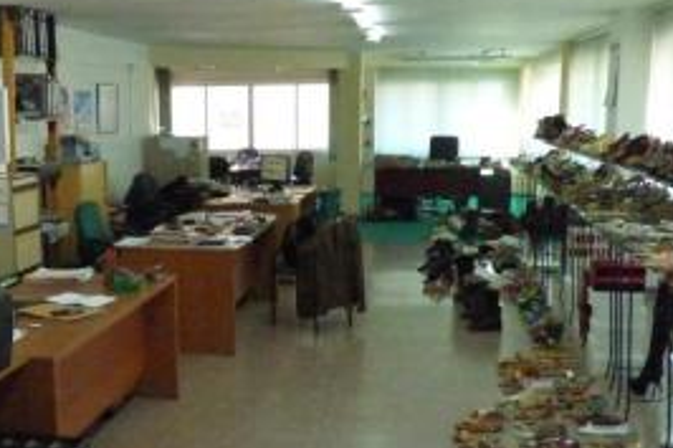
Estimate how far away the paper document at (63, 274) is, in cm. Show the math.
Endpoints: (23, 275), (95, 275)
Physical size ≈ 41.9 cm
Apparent size = 95 − 23 = 72 px
Focal length ≈ 890 px
Depth = focal length × physical size / apparent size = 890 × 41.9 / 72 = 517.9 cm
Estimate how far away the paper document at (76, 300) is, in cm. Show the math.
Endpoints: (47, 297), (111, 303)
Physical size ≈ 32.4 cm
Apparent size = √((111 − 47)² + (303 − 297)²) = 64 px
Depth = focal length × physical size / apparent size = 890 × 32.4 / 64 = 450.6 cm
